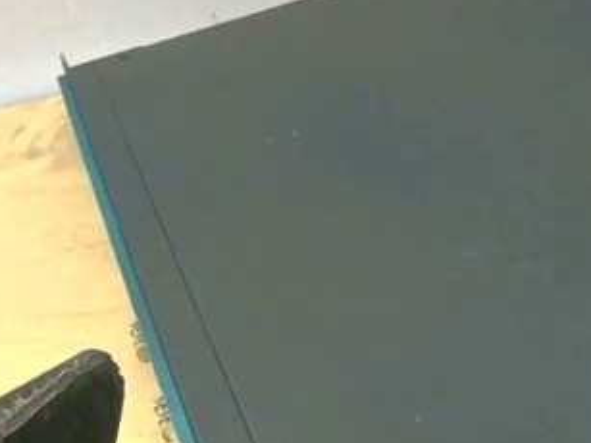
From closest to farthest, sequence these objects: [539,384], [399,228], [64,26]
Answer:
[539,384]
[399,228]
[64,26]

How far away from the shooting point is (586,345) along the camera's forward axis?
0.253 metres

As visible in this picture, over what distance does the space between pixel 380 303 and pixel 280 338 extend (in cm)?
3.6

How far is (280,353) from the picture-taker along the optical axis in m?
0.271

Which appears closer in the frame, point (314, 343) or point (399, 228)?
point (314, 343)

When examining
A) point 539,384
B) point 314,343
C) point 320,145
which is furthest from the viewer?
point 320,145

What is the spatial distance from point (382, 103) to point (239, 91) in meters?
0.068

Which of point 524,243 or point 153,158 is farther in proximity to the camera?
point 153,158

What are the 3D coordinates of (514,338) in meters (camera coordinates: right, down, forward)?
(0.070, 0.037, 0.260)

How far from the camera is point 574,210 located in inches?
11.75

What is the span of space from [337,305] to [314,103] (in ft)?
0.400

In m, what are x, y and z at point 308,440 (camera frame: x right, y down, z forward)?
(0.004, 0.065, 0.245)

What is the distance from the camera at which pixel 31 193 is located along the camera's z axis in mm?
431

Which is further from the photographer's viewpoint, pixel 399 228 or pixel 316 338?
pixel 399 228

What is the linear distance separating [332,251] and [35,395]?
0.643ft

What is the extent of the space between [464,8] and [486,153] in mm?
117

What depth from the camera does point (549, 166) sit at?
319 millimetres

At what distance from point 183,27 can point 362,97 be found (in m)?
0.195

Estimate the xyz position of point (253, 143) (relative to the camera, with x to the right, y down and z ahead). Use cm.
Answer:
(-1.7, -3.2, 36.0)

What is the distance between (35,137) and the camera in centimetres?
47.0

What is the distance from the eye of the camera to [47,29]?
0.515m

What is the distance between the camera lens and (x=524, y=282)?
0.911ft

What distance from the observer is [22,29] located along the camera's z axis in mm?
512
